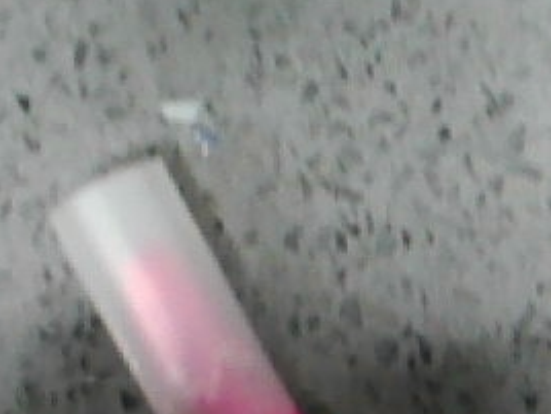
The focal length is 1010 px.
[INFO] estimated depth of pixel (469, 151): 13.0 cm
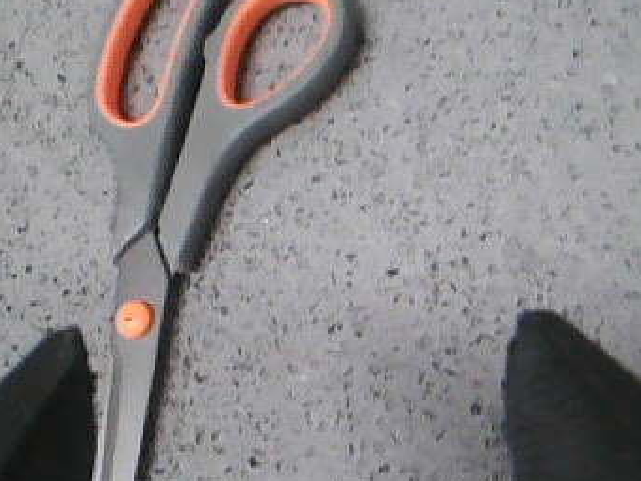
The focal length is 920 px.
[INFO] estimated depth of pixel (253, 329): 24.5 cm
